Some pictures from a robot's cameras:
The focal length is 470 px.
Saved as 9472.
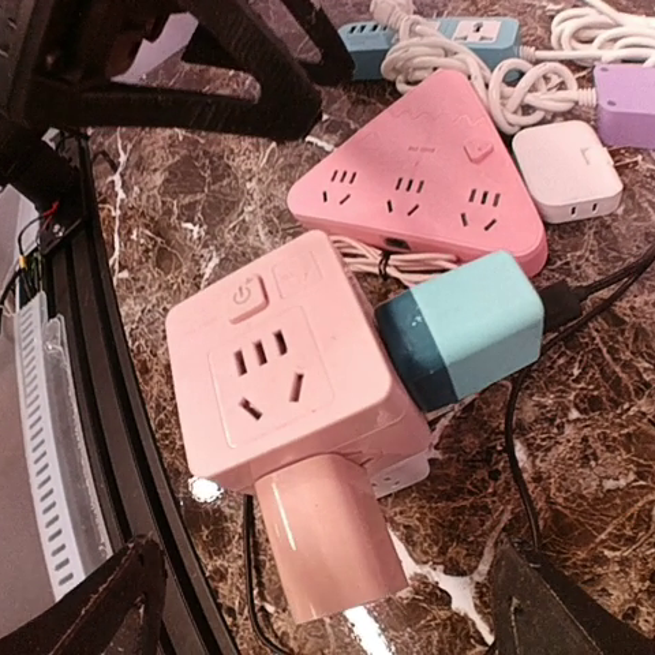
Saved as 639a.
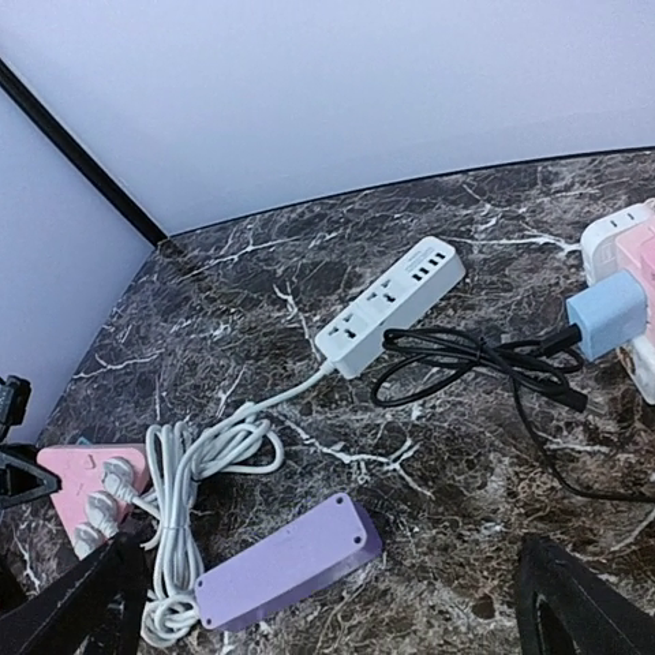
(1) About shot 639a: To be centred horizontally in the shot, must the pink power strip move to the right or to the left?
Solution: right
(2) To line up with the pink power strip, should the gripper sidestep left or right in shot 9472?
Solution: right
